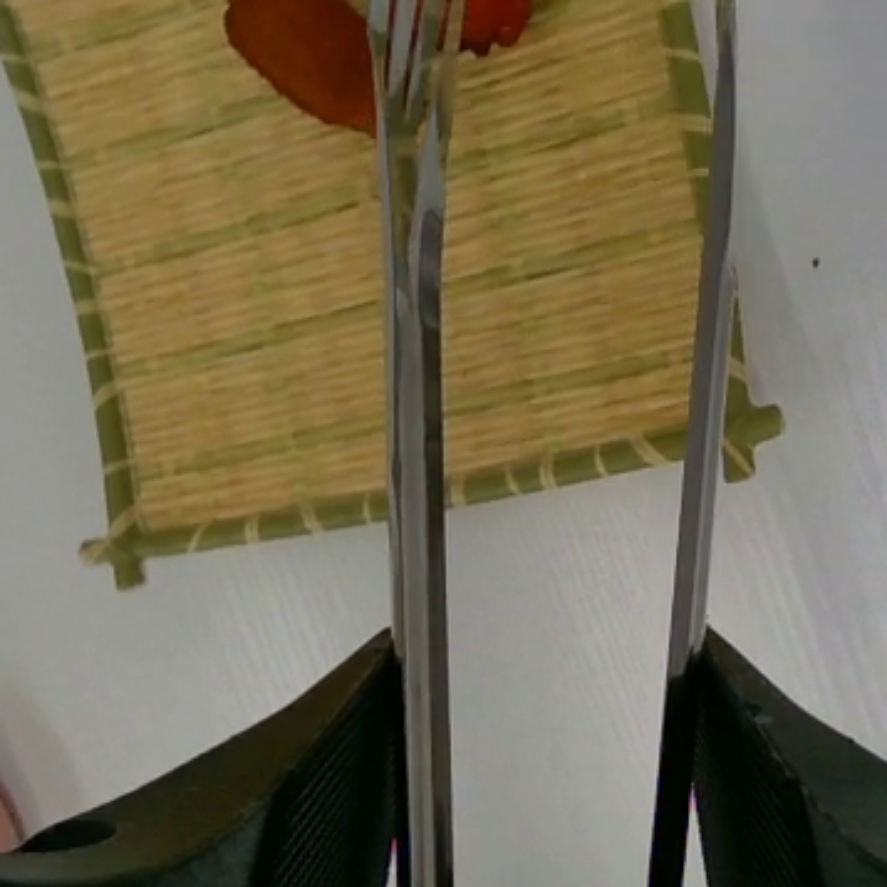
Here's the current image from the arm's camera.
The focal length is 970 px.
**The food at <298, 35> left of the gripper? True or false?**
true

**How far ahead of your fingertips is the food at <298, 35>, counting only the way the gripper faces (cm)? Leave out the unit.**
20

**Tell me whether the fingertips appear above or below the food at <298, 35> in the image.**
below

